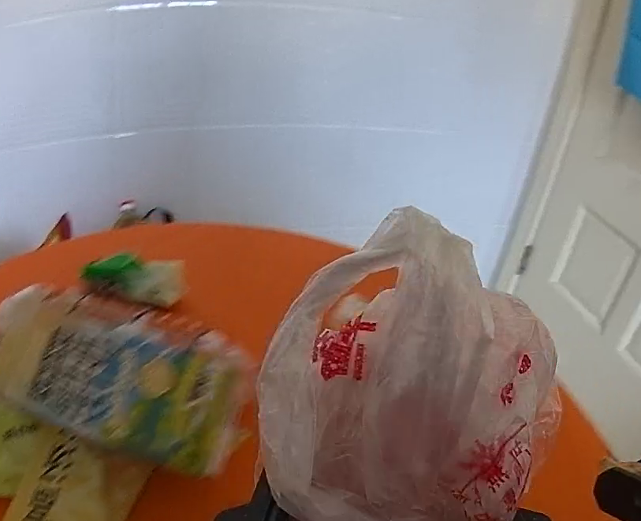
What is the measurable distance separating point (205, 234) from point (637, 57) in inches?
42.11

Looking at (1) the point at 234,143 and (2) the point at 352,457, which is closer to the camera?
(2) the point at 352,457

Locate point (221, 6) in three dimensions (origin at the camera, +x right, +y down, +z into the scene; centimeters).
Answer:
(-23.3, -57.4, 100.7)

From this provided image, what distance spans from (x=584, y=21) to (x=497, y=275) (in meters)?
0.874

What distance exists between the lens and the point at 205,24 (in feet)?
3.351

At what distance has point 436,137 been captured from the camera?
4.207 ft

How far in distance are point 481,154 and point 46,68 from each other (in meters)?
1.155

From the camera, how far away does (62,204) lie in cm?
116.3

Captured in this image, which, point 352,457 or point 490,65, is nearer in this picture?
point 352,457

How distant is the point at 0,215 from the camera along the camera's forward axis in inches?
44.35

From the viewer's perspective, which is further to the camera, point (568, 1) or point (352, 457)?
point (568, 1)

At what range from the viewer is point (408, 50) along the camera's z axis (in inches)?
44.91

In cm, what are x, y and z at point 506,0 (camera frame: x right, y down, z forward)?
(44.9, -68.7, 109.6)

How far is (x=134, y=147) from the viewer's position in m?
1.138

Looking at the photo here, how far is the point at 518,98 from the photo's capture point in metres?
1.256

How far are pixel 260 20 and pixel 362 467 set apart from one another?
44.80 inches

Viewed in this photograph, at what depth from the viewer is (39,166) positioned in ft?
3.594

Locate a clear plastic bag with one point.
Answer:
(402, 416)
